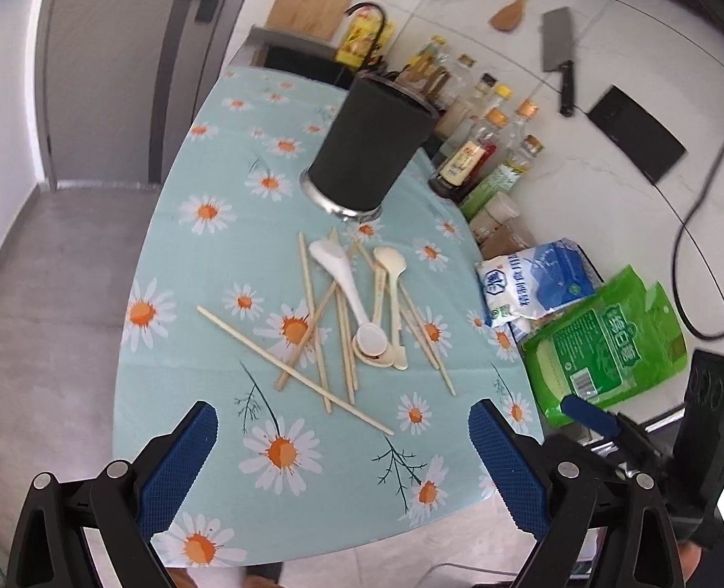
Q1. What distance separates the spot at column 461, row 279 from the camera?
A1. Its depth is about 430 millimeters.

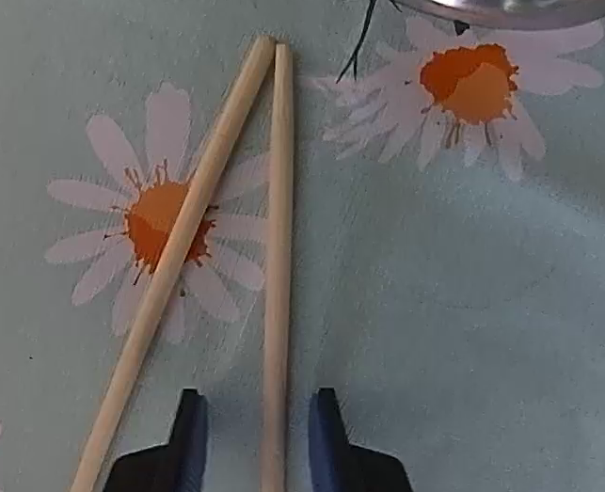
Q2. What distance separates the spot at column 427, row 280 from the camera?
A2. Its depth is about 125 millimeters.

